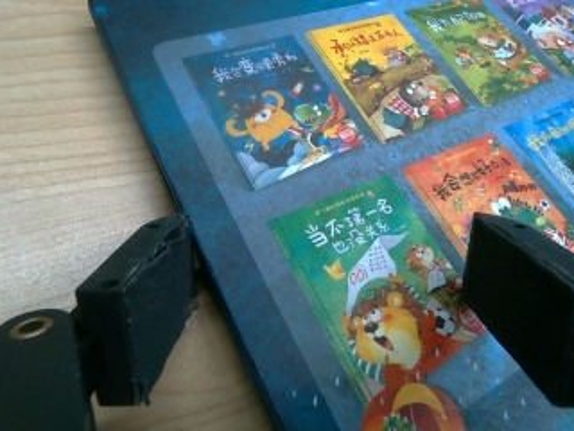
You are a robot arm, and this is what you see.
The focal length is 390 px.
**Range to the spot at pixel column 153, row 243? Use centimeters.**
7.6 cm

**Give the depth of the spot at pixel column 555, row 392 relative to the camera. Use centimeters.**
6.5 cm

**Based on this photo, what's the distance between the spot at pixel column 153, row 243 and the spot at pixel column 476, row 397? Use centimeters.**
7.4 cm

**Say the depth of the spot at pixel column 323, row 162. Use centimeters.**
11.6 cm

